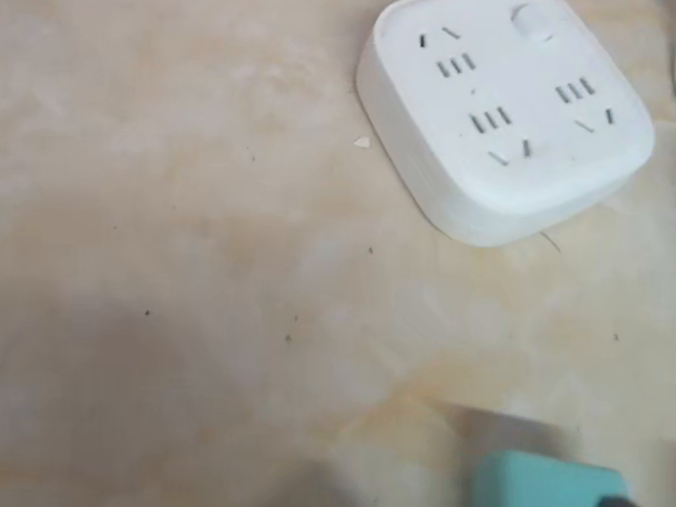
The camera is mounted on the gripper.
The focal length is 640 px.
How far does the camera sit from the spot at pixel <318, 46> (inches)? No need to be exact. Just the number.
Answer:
11
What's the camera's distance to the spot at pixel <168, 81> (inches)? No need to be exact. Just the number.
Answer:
10
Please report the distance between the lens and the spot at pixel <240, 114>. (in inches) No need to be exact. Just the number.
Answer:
10
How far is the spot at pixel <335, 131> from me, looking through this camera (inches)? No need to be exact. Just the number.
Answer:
10
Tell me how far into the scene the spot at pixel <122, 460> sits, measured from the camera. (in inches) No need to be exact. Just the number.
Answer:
8
